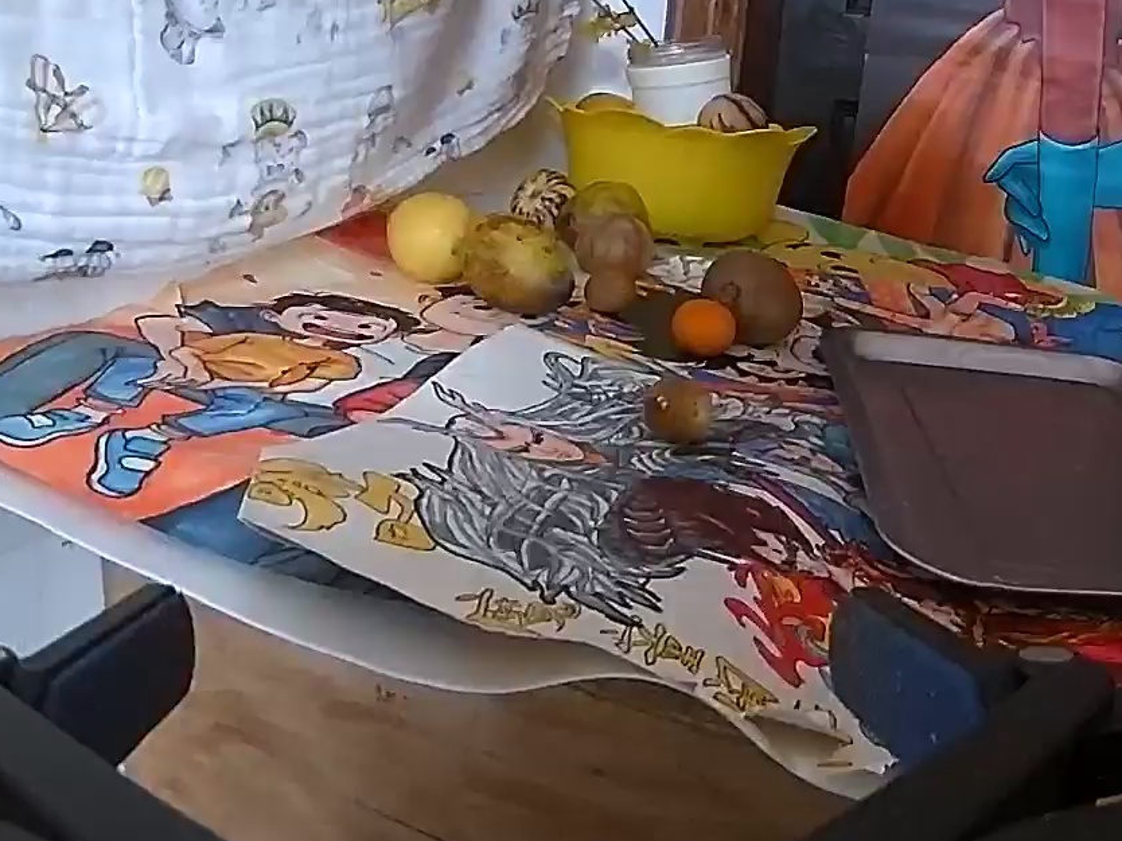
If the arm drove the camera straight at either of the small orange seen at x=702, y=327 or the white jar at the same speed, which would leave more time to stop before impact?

the white jar

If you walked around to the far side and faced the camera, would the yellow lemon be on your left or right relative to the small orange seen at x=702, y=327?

right

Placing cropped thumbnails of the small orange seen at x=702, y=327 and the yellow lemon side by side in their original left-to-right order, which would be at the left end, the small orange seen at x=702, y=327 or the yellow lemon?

the yellow lemon

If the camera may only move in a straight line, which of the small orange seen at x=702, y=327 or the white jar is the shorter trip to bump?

the small orange

